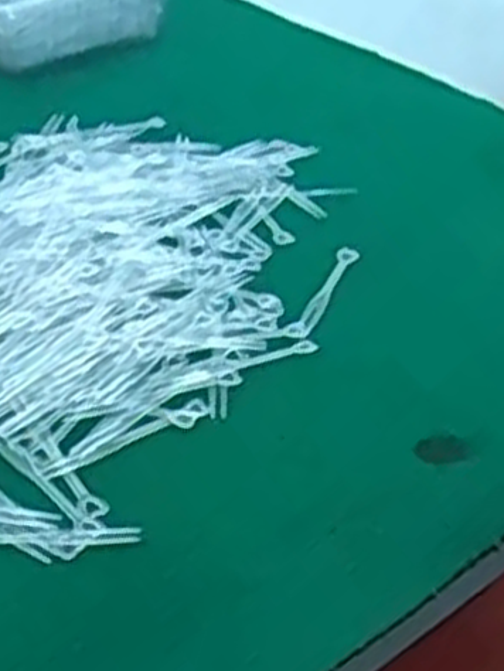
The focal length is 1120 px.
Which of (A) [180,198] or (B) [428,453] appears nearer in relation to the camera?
(B) [428,453]

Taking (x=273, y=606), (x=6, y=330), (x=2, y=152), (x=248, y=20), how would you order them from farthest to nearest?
1. (x=248, y=20)
2. (x=2, y=152)
3. (x=6, y=330)
4. (x=273, y=606)

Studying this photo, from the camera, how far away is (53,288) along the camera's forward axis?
57.7cm

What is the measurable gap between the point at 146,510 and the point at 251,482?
0.161 ft

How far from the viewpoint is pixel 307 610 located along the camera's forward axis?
1.397ft

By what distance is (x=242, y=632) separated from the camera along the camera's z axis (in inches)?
16.60

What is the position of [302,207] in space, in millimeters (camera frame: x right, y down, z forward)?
(30, -75, 665)

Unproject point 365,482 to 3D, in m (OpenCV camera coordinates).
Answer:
(0.049, 0.064, 0.483)

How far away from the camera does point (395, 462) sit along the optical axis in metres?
0.493

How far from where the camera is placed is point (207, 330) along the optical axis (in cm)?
55.5

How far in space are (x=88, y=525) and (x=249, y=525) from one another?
66 millimetres

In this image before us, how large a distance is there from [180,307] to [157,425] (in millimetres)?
88

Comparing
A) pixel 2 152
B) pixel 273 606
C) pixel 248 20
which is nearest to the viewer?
pixel 273 606

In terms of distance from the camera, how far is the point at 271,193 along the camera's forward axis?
2.202 ft

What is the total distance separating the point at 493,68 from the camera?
4.356 feet

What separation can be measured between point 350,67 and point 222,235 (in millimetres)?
253

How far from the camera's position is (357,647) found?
1.346ft

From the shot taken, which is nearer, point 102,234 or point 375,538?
point 375,538

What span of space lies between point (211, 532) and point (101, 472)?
5.8cm

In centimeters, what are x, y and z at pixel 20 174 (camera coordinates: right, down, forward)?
(-13.4, -9.3, 66.7)

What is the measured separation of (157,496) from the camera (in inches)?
18.38

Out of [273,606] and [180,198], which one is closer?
[273,606]

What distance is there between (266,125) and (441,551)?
44.1 cm
